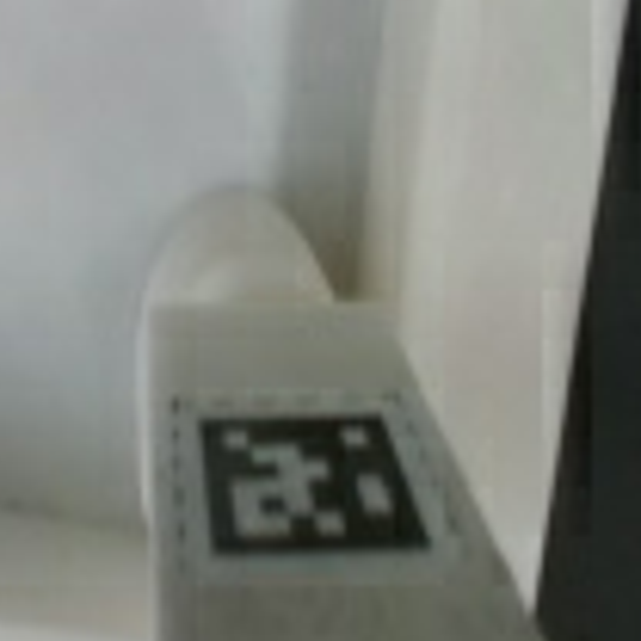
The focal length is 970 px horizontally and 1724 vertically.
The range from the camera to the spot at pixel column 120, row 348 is 15.9 centimetres.
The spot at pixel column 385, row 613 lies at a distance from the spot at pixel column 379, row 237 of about 7.5 centimetres.
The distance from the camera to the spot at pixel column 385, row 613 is 8.2 centimetres.
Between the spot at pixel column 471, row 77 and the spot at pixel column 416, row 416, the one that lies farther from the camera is the spot at pixel column 471, row 77.
